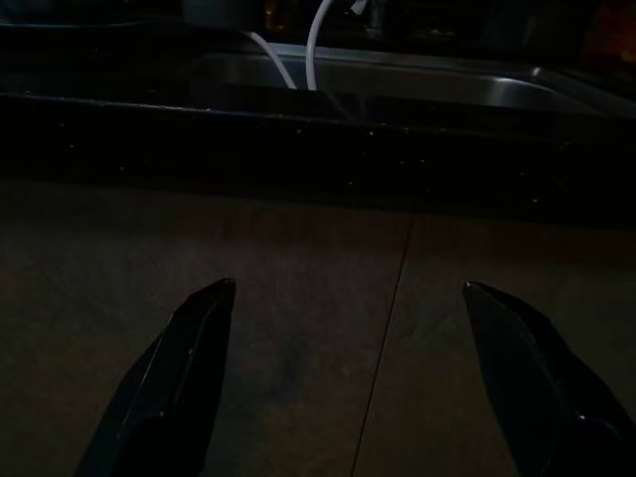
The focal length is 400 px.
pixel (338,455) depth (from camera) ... 18.5 in
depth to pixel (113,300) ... 13.5 in
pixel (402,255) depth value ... 11.9 in
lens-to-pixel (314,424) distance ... 17.2 in
